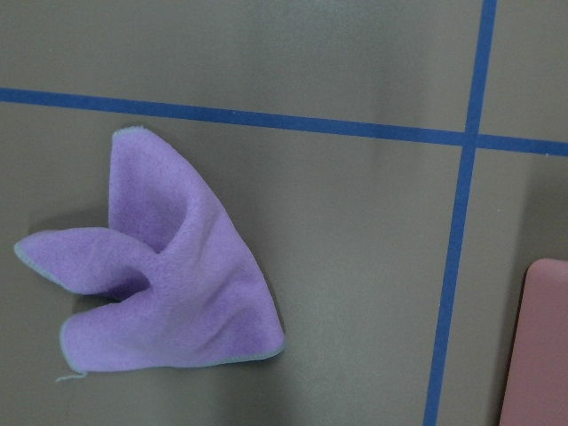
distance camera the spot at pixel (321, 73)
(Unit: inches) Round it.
12 inches.
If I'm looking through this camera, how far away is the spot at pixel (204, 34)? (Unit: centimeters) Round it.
30 centimeters.
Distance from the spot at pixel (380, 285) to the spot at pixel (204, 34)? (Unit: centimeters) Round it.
23 centimeters.
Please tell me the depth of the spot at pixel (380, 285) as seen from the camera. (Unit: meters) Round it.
0.31 meters.
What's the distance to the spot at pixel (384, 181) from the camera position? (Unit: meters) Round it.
0.30 meters.
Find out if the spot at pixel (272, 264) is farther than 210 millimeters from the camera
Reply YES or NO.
YES.
